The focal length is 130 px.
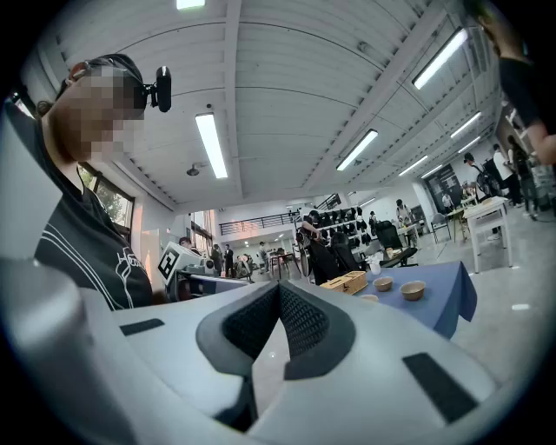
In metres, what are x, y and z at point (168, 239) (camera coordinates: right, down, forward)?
(-2.207, 0.413, 2.092)

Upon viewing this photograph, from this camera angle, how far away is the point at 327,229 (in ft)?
10.769

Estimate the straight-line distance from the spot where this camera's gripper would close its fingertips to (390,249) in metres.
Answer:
1.943

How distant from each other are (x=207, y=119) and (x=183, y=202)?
2923 millimetres

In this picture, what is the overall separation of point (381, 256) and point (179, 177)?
3.989 m

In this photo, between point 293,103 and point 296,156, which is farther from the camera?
point 296,156

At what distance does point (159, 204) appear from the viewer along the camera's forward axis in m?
2.523

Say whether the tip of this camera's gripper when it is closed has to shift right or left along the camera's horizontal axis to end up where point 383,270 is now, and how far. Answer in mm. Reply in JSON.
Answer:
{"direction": "right", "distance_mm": 816}

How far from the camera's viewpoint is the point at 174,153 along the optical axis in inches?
67.70

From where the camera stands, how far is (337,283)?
68.9 centimetres

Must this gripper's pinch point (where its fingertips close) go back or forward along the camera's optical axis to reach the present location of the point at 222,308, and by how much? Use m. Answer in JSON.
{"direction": "back", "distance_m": 0.047}

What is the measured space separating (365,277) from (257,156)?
2.541 m

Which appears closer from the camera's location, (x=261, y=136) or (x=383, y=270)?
(x=383, y=270)

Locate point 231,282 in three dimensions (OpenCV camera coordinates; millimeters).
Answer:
(-73, 95, 177)

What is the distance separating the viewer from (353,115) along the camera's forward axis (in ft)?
5.742

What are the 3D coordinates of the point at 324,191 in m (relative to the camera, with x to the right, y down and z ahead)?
(1.496, -0.913, 4.284)

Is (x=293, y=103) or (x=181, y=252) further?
(x=293, y=103)

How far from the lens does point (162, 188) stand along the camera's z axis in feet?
7.736

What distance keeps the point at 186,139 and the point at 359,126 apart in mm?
2832

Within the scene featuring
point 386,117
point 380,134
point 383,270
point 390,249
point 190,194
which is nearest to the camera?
point 383,270

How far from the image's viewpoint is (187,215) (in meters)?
4.052

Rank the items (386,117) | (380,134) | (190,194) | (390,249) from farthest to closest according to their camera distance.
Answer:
(190,194) → (380,134) → (386,117) → (390,249)

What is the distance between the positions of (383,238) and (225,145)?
3560 mm

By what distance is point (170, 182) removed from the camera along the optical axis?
7.567 feet

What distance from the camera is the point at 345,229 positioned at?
3440 mm

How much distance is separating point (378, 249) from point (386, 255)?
0.937 metres

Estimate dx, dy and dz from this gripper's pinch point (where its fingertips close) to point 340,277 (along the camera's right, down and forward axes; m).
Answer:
(0.408, 0.347, 0.688)
